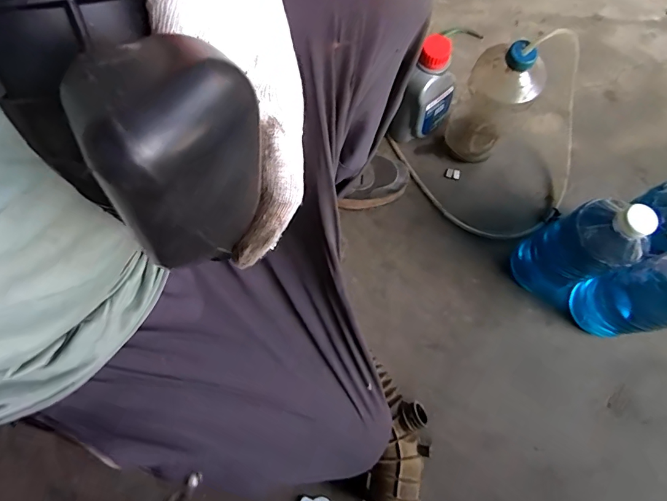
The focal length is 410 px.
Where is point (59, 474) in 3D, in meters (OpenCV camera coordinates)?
(-0.443, 0.362, 0.670)

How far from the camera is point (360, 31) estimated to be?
25.9 cm

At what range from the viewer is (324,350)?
0.476 m

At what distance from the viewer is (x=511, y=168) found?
2.624 ft

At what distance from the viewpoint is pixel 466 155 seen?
0.758m

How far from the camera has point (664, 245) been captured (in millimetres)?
565

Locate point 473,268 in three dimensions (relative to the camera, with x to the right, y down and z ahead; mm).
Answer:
(254, 32, 749)

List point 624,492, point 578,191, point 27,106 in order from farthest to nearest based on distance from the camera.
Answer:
point 578,191 > point 624,492 > point 27,106

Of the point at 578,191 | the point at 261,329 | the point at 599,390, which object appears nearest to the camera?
the point at 261,329

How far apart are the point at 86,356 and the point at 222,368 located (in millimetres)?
122

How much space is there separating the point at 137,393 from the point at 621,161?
0.910 m

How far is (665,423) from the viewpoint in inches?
26.07

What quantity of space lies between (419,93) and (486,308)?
0.382 metres

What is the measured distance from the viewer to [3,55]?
0.565 ft

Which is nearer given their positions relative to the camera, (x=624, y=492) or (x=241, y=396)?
(x=241, y=396)

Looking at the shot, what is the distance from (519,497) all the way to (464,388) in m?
0.173

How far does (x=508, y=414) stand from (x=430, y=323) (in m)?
0.193

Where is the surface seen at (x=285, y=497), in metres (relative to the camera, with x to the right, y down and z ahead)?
(-0.075, 0.392, 0.658)

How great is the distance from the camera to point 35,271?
27.1cm

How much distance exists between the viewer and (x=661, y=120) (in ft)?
2.721

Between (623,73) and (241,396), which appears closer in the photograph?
(241,396)

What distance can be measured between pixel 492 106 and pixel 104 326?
23.09 inches

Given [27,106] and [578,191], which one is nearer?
[27,106]
